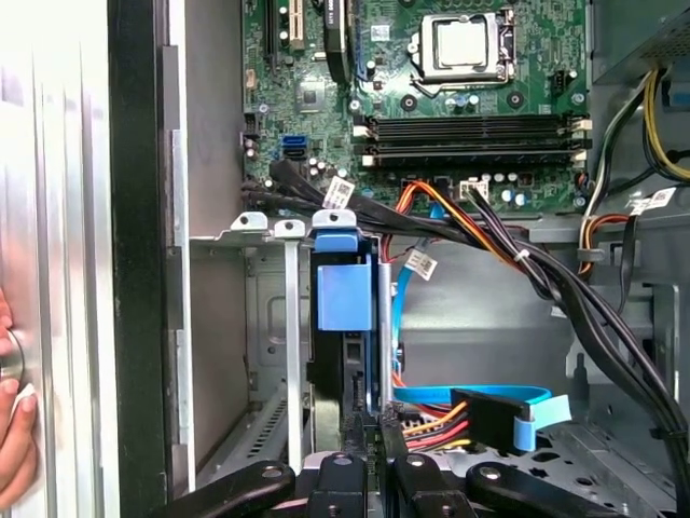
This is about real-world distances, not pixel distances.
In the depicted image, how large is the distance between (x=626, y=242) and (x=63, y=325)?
40.6 centimetres

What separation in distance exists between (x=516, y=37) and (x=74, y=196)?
0.357m

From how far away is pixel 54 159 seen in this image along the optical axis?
339 mm

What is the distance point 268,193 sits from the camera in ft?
0.873

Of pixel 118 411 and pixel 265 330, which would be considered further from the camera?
pixel 265 330

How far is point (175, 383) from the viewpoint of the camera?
0.532ft

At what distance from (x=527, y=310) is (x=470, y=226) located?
109 millimetres

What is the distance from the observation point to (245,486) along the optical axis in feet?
0.325

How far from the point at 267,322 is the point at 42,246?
0.640 ft

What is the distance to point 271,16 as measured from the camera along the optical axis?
29.9cm

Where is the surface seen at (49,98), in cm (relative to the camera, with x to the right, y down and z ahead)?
(-23.8, -13.2, 33.9)

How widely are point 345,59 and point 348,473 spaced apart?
0.762 feet

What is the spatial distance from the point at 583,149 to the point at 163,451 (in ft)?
0.960

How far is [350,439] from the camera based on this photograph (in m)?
0.141

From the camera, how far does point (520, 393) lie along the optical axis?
0.600ft

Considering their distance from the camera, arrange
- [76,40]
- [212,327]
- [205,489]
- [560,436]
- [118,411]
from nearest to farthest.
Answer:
1. [205,489]
2. [118,411]
3. [212,327]
4. [560,436]
5. [76,40]

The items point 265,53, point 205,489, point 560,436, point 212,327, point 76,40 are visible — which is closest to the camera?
point 205,489

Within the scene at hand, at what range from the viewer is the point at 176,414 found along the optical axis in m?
0.163

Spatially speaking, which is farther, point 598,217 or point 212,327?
point 598,217

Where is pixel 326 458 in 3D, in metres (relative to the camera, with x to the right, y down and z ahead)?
(-0.005, 0.052, 0.115)

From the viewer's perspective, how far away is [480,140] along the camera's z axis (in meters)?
0.298

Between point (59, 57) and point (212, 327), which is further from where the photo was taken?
point (59, 57)

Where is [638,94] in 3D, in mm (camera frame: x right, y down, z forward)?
(199, -114, 285)
